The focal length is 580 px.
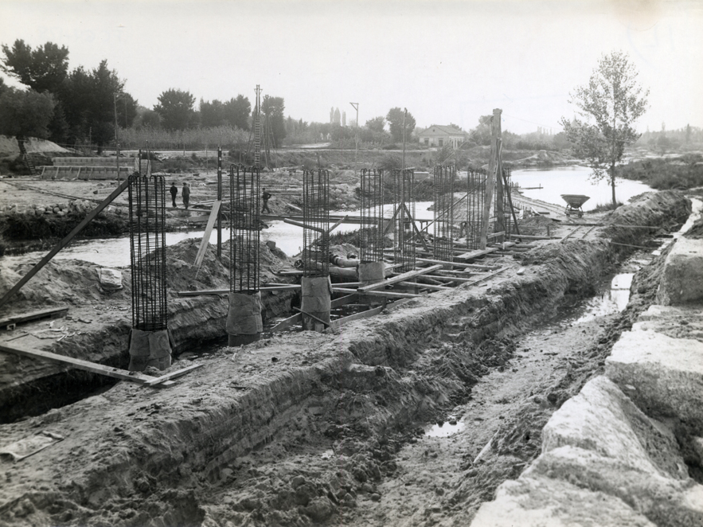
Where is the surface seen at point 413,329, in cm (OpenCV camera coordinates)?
(99, 106, 919)

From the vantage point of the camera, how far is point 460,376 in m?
8.66

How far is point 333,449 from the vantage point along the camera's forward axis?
252 inches

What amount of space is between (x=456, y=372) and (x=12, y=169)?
2190 cm

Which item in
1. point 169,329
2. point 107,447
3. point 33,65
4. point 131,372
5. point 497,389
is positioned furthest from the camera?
point 33,65

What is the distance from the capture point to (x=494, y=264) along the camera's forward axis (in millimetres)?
14568

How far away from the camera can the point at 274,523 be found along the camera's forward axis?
5028 millimetres

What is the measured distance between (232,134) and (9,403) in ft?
119

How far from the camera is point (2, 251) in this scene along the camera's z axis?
599 inches

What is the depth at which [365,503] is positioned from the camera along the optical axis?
221 inches

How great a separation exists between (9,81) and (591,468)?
18.9m

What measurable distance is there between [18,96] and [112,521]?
66.6 ft

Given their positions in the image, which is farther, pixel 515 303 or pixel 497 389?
pixel 515 303

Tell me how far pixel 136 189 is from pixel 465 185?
90.4 ft

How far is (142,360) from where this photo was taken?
27.2 feet

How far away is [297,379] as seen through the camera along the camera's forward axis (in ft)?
22.7

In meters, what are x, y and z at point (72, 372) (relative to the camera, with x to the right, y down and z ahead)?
(-4.06, 1.58, 8.39)

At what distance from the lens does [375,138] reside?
189ft

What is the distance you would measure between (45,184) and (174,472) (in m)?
22.4

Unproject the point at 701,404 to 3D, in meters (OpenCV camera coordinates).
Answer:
(2.46, 0.99, 4.05)

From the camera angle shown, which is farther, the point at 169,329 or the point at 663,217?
the point at 663,217

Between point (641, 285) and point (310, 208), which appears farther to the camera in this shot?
point (310, 208)

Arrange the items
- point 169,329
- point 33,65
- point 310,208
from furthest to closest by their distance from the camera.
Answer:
point 33,65 > point 310,208 > point 169,329
